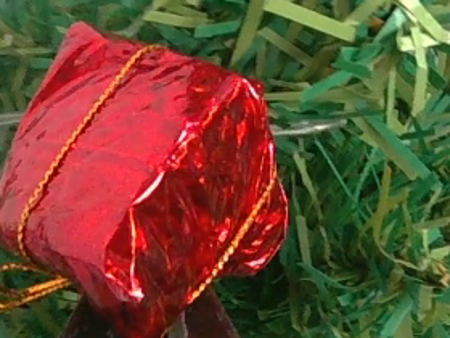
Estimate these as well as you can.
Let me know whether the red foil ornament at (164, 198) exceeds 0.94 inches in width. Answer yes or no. yes
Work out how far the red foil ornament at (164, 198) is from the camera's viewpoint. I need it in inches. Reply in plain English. Estimated at 2.9 inches.
